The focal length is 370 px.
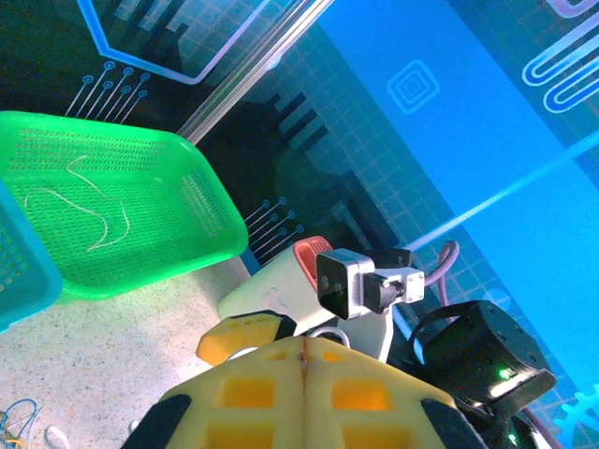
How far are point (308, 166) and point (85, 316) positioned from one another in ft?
1.586

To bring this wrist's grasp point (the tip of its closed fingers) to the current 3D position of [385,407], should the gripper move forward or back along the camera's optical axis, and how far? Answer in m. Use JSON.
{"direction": "back", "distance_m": 0.026}

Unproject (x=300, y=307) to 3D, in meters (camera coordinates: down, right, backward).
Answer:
(0.128, 0.002, -0.561)

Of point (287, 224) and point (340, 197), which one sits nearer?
point (340, 197)

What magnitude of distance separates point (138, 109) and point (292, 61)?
33.2 centimetres

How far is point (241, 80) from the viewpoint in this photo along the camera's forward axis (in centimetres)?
78.2

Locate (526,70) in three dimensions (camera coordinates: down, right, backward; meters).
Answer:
(-0.243, 0.359, -0.570)

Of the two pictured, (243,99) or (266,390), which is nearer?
(266,390)

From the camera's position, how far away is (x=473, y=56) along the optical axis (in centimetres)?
60.2

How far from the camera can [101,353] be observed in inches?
18.17

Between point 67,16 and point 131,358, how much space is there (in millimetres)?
478

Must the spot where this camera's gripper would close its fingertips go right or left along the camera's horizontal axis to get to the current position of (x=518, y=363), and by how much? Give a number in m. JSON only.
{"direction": "right", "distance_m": 0.137}

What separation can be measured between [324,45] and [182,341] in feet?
1.987

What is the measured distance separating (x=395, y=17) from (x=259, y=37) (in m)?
0.269

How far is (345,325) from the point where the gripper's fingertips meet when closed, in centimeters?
18.2

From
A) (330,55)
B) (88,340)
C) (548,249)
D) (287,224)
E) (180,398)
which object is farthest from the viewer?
(287,224)

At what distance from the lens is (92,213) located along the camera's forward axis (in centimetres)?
56.1

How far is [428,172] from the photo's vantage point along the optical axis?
0.657 m

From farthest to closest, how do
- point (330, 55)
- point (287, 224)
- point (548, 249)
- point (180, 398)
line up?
point (287, 224)
point (330, 55)
point (548, 249)
point (180, 398)

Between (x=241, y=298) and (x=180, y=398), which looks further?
(x=241, y=298)

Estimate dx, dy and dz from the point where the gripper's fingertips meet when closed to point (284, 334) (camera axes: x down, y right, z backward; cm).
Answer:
(4.9, -1.2, -18.0)

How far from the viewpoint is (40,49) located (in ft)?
1.696

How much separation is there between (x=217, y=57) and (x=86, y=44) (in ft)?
0.811

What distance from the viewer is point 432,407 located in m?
0.061

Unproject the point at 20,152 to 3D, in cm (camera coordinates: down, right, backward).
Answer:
(-9.5, -37.3, -48.1)

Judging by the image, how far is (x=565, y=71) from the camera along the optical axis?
21.52 inches

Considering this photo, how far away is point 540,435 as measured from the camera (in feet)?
1.028
